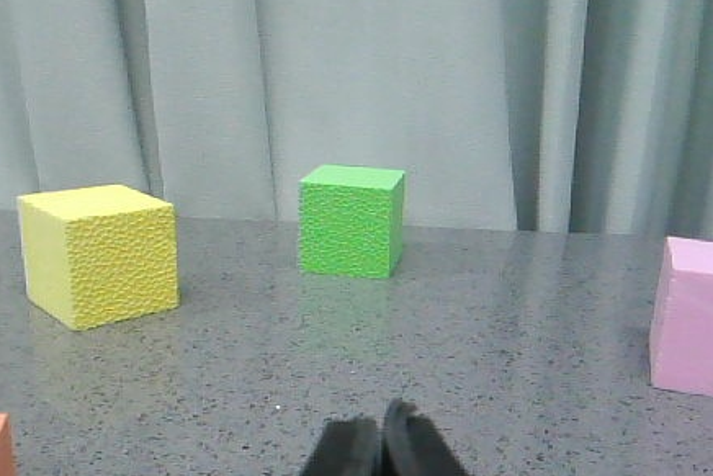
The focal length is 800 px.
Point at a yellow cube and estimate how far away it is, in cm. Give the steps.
Location: (98, 242)
Edge pixels: (25, 265), (175, 248)
Apparent size = sqrt((175 - 25)^2 + (265 - 248)^2) = 151 px
Physical size ≈ 8.1 cm
Distance = focal length * physical size / apparent size = 800 * 8.1 / 151 = 42.9 cm
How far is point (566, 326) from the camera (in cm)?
45.1
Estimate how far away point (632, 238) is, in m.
0.636
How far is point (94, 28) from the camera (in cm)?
59.9
